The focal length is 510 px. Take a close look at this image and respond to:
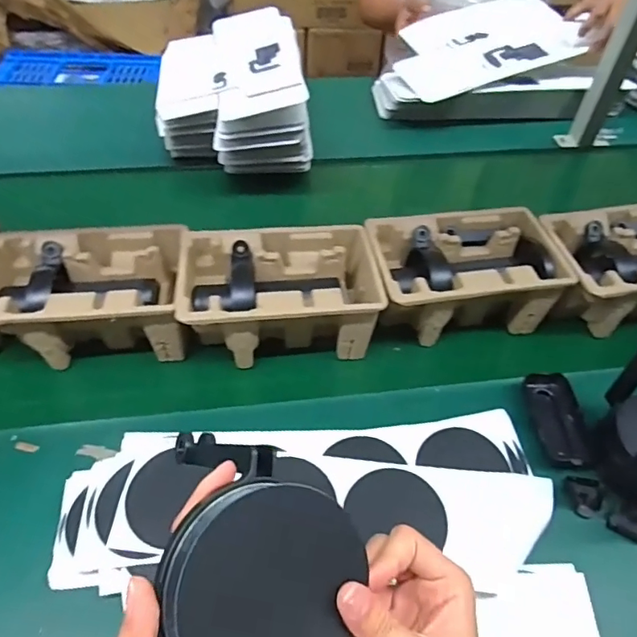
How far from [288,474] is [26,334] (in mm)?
326

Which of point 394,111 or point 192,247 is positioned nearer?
point 192,247

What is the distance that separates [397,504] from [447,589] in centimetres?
20.8

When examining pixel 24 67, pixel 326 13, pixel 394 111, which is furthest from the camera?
pixel 326 13

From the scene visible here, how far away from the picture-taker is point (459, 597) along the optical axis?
26.9 centimetres

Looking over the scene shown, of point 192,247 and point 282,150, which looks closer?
point 192,247

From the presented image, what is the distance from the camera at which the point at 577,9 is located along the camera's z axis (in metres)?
1.07

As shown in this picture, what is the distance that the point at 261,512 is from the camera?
24.7cm

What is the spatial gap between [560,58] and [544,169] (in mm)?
222

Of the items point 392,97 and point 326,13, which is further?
point 326,13

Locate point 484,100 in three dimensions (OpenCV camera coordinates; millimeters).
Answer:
(329, -431, 1001)

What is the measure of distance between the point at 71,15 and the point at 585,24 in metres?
1.44

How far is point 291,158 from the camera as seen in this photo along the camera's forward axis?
2.861 feet

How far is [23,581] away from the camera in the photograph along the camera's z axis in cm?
45.4

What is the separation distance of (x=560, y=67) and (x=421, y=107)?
1.055 ft

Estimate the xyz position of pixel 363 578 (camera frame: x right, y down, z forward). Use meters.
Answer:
(0.023, 0.133, 0.258)

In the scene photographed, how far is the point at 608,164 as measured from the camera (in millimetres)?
1007

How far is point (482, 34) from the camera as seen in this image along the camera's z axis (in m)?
1.08

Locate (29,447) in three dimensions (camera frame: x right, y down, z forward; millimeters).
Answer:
(-303, 135, 529)

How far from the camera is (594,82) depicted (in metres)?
0.93

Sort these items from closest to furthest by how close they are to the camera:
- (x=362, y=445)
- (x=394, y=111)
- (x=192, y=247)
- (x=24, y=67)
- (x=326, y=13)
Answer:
1. (x=362, y=445)
2. (x=192, y=247)
3. (x=394, y=111)
4. (x=24, y=67)
5. (x=326, y=13)

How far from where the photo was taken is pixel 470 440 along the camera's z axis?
521 millimetres

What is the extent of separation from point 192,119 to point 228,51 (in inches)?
10.48
